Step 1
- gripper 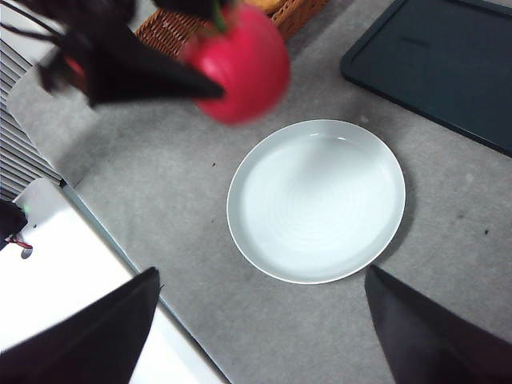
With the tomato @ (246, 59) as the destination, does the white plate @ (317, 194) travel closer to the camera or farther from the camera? closer
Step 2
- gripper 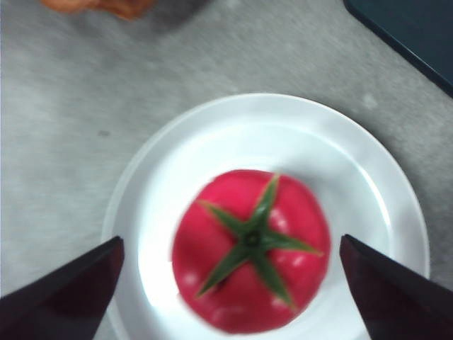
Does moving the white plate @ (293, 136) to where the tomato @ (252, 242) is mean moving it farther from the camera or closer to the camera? closer
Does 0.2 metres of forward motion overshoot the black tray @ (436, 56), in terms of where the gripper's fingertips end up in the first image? No.
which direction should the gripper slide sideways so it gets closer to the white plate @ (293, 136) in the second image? right
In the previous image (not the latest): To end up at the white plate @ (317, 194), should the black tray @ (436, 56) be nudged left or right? left
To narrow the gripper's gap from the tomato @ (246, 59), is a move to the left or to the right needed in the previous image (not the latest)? left
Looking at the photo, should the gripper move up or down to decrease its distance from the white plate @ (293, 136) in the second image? up
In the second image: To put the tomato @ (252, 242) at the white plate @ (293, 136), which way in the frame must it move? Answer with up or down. up
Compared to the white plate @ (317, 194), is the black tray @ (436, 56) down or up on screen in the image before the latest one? up
